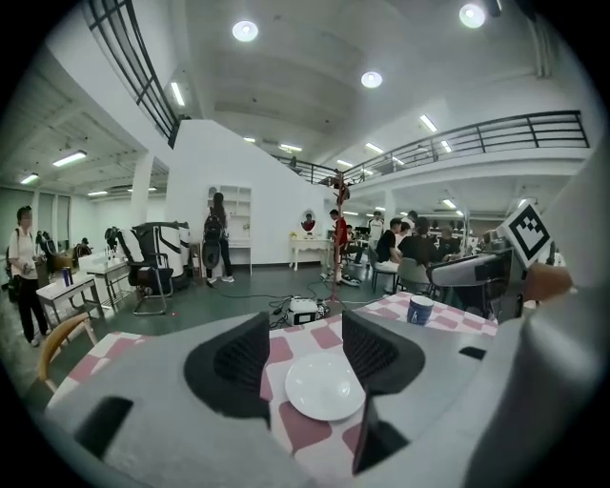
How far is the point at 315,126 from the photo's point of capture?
221.70 inches

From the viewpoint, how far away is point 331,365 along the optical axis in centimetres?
25.6

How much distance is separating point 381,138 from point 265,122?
5523mm

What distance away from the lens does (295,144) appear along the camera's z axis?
23.745ft

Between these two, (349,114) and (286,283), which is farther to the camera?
(349,114)

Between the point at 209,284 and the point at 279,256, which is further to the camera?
the point at 279,256

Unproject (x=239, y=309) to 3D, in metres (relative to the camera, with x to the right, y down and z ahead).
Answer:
(-0.838, 0.833, 1.631)

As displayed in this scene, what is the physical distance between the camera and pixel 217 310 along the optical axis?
1.535m

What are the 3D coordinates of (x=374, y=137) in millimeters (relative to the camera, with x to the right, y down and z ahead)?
(3213, -5019, 5564)

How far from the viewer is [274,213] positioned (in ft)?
11.459

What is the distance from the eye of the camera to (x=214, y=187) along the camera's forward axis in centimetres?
272.3

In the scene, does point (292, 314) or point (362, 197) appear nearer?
point (292, 314)

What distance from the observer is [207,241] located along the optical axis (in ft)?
7.080

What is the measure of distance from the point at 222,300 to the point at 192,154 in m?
3.272

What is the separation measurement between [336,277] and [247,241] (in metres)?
2.049

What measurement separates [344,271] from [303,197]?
225.2 centimetres

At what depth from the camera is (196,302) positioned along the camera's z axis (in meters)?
1.594

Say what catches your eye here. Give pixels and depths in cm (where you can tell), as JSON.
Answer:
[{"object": "cup", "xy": [418, 310], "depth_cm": 34.2}, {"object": "plate", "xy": [325, 386]}]
